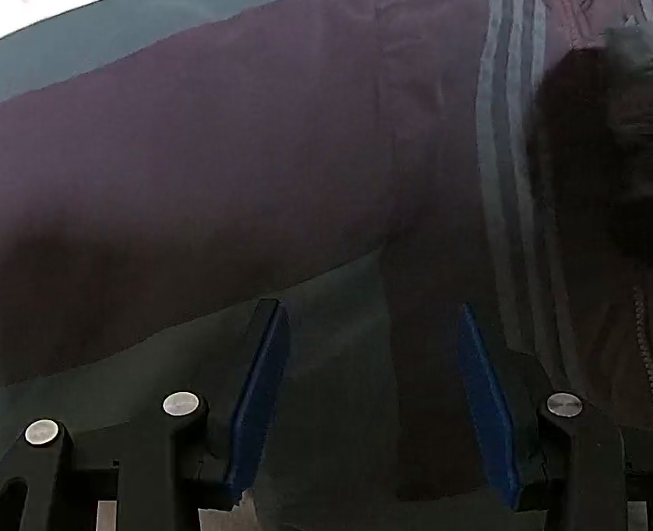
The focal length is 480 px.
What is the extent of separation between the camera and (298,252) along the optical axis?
5.74 inches

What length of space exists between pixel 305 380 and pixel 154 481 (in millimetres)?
82

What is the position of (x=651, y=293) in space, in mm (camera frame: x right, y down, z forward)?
(140, 18, 176)

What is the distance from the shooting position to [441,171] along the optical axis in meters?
0.16

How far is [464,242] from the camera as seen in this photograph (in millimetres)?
161

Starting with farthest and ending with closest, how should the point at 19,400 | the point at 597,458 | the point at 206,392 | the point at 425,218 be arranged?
the point at 425,218
the point at 19,400
the point at 206,392
the point at 597,458

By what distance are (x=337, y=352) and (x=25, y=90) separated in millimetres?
135

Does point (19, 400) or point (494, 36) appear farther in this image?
point (494, 36)

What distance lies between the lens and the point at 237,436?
0.256 feet

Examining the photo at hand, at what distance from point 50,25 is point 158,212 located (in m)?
0.09

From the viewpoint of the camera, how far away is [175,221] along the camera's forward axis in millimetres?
135

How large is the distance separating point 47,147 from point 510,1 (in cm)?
18.4

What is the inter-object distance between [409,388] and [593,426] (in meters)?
0.08

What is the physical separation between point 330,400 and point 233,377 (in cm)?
6.0

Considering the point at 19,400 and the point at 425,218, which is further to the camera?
the point at 425,218

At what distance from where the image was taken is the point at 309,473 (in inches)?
5.53

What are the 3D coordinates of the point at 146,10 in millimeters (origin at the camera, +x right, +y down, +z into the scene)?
(-67, -88, 145)

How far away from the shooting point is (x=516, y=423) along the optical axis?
0.08m

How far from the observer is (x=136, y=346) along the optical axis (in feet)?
0.44

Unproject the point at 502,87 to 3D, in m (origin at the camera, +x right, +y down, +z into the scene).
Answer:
(0.068, -0.068, 0.169)

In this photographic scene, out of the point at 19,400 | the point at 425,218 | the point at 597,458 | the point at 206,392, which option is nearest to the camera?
the point at 597,458

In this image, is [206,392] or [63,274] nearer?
[206,392]

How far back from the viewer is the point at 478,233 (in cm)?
16.3
